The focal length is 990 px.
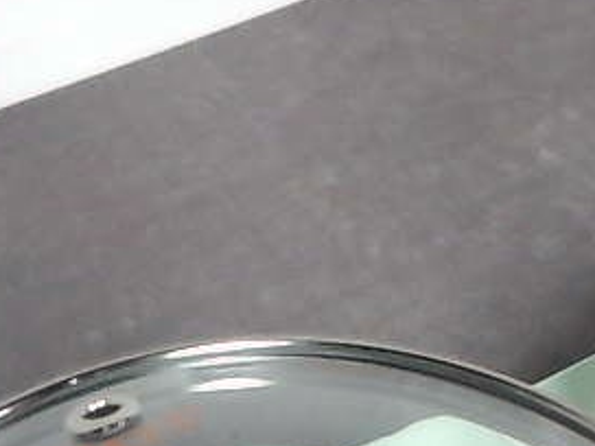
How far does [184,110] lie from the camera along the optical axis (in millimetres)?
628

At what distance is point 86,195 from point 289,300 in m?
0.145

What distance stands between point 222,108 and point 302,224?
115mm

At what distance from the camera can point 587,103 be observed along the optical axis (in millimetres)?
619

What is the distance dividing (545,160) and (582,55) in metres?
0.104

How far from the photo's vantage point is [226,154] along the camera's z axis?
23.52 inches

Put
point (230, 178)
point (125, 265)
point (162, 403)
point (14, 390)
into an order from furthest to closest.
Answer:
point (230, 178) → point (125, 265) → point (14, 390) → point (162, 403)

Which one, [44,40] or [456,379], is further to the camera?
[44,40]

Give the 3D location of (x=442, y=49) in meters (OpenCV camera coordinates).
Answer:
(0.094, -0.113, 0.662)

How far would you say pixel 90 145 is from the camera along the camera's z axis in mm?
607

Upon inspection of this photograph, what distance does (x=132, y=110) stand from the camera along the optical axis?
0.630 metres

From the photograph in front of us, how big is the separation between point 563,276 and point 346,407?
37.1cm

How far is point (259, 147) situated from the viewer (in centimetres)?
60.1

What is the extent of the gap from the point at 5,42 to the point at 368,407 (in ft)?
1.630

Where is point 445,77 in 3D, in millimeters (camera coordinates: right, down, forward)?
(93, -92, 641)

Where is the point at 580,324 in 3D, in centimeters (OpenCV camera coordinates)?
(14.2, 5.1, 50.0)

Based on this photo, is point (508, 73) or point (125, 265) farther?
point (508, 73)

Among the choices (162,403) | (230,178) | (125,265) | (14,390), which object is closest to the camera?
(162,403)

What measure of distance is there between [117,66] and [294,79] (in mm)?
119

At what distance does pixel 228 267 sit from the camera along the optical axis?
53.2 centimetres

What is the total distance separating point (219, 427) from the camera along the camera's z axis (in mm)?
171

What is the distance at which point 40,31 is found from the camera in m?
0.618

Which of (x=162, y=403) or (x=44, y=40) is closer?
(x=162, y=403)
